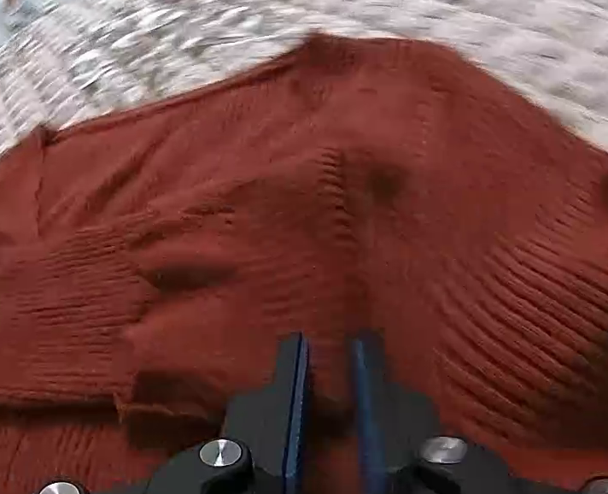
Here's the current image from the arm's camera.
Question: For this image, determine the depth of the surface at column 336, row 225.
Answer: Approximately 13.3 centimetres.

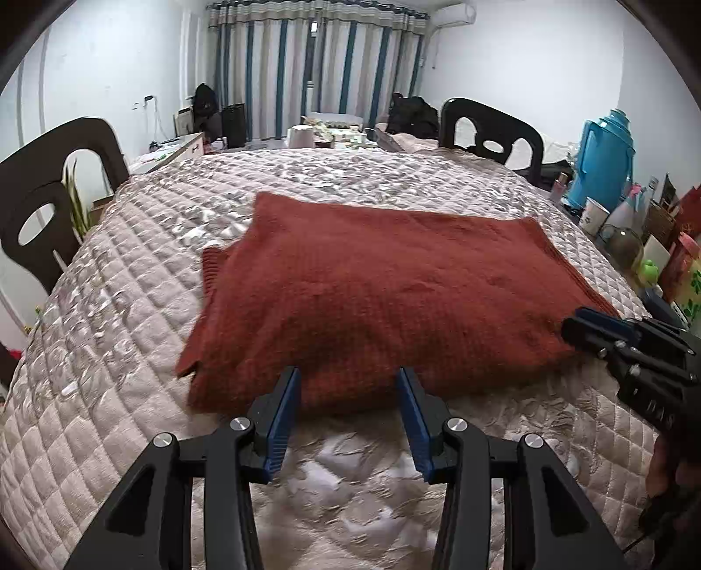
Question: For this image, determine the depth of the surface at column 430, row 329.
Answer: Approximately 13.5 centimetres.

